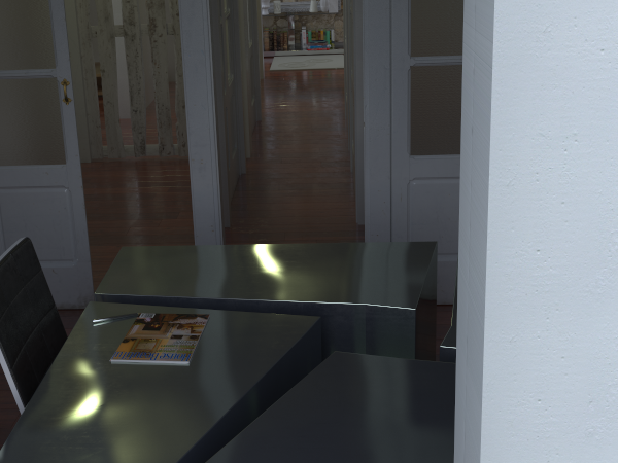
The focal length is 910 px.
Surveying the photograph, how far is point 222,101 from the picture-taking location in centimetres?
528

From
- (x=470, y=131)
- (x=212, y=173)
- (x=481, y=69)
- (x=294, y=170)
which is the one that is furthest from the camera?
(x=294, y=170)

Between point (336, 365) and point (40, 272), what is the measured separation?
958 millimetres

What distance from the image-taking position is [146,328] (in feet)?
8.76

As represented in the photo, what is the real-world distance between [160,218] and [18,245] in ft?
10.2

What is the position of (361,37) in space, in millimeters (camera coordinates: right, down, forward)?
(294, -1101, 5148)

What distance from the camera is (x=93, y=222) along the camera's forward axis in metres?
5.69

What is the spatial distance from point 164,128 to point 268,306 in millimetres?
4421

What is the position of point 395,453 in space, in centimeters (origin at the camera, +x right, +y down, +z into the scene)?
(19, 49, 206)

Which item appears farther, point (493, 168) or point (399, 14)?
point (399, 14)

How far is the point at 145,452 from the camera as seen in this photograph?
207 cm

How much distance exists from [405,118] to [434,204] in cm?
43

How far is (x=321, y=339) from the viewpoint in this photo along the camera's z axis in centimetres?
288

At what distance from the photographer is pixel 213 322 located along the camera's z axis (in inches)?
107

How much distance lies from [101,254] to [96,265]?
17cm

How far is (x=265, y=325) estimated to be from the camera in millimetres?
2690

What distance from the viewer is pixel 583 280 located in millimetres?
1248

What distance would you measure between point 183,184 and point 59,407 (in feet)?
14.0

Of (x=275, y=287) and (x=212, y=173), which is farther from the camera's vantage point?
(x=212, y=173)

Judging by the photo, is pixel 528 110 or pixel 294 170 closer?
pixel 528 110

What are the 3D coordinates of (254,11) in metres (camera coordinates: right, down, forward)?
(-0.48, -1.95, 8.01)

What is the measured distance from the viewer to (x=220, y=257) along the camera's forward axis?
127 inches

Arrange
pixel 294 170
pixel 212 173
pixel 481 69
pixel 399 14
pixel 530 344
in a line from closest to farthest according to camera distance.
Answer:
pixel 481 69 → pixel 530 344 → pixel 399 14 → pixel 212 173 → pixel 294 170
